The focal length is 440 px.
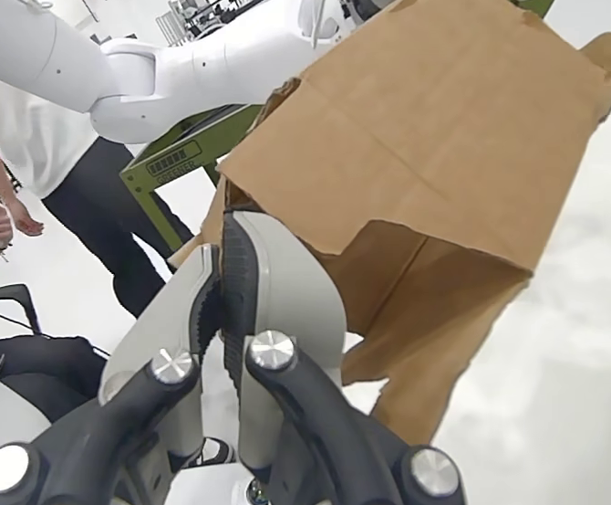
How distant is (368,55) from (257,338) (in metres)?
0.100

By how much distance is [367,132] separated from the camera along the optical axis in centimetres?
13.0

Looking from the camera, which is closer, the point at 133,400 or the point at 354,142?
the point at 133,400

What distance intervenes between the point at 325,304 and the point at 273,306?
1.1cm

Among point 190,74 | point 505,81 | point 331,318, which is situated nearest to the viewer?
point 331,318

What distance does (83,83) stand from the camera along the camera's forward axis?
44.2 cm

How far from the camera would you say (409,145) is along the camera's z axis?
130mm

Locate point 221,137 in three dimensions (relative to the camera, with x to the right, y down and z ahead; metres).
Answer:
(-0.142, -0.179, 0.687)

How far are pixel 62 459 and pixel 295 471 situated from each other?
39mm

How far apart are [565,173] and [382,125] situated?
2.53 inches

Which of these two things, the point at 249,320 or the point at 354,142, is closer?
the point at 249,320

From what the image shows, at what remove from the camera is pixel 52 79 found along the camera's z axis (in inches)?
16.43

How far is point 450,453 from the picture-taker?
0.338 m

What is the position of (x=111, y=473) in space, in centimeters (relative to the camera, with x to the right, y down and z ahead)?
(-3.0, 3.4, 6.2)

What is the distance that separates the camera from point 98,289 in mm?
2263

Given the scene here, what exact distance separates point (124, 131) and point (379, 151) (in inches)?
18.34

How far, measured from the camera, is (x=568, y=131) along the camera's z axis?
16.0cm

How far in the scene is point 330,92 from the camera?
5.30 inches

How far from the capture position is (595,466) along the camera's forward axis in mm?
292

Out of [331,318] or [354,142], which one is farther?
[354,142]

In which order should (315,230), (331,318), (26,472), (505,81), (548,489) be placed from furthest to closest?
(548,489) > (505,81) > (315,230) > (331,318) > (26,472)

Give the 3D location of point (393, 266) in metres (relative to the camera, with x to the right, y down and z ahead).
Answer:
(0.030, 0.006, 0.166)
